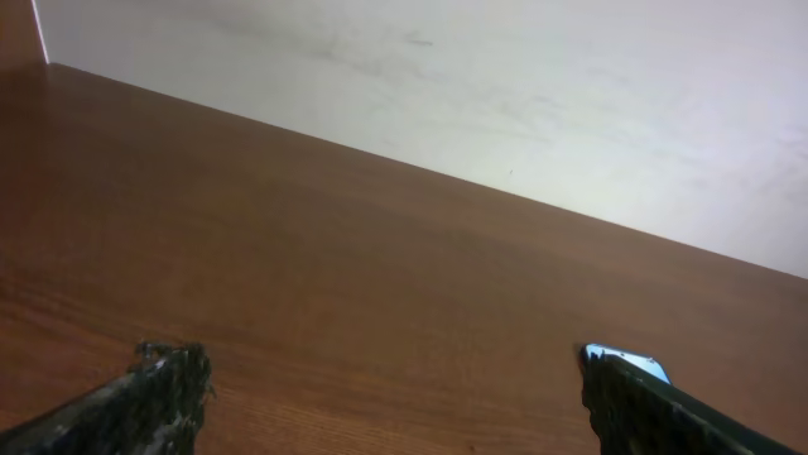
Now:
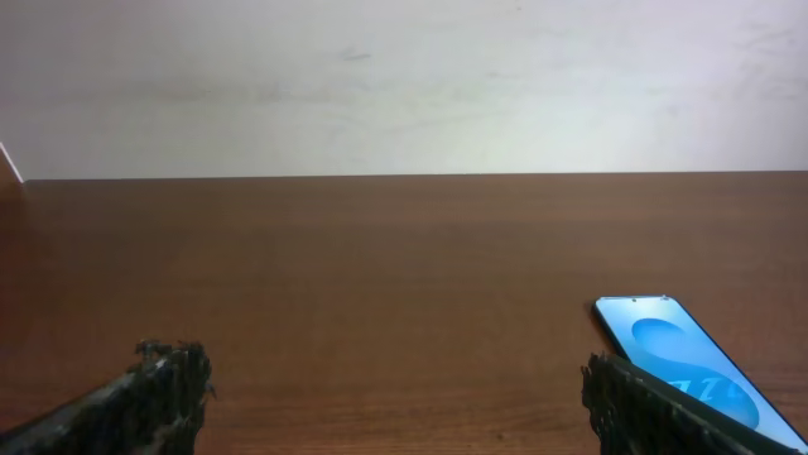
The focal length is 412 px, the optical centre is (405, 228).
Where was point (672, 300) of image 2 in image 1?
[657, 364]
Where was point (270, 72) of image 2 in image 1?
[330, 31]
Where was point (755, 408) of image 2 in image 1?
out of view
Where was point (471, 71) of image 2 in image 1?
[524, 90]
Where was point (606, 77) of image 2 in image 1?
[648, 135]
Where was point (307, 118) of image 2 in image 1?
[352, 86]
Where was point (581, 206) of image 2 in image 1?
[589, 250]
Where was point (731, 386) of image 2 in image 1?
out of view
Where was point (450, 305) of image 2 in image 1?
[448, 309]
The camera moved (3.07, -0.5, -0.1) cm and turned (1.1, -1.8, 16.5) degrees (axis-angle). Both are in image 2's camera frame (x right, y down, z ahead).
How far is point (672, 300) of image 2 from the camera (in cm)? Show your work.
In image 1: (657, 364)
Lens distortion: small
Corrected for the turn = (657, 364) rotated by (-1.1, 1.8, -16.5) degrees = (707, 294)
Disparity in x = 707 − 672 = 35 px
Pixels from centre = 707 − 405 = 302 px
Depth = (focal length × move right − pixels from centre × move ahead) / disparity = (412 × 3.07 − 302 × (-0.1)) / 35 = (1264.84 − (-30.2)) / 35 = 1295.04 / 35 = 37.0 cm
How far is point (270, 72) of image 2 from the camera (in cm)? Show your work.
In image 1: (330, 31)
Lens distortion: small
Corrected for the turn = (330, 31) rotated by (-1.1, 1.8, -16.5) degrees = (293, 69)
Disparity in x = 293 − 270 = 23 px
Pixels from centre = 293 − 405 = -112 px
Depth = (focal length × move right − pixels from centre × move ahead) / disparity = (412 × 3.07 − (-112) × (-0.1)) / 23 = (1264.84 − 11.2) / 23 = 1253.64 / 23 = 54.5 cm
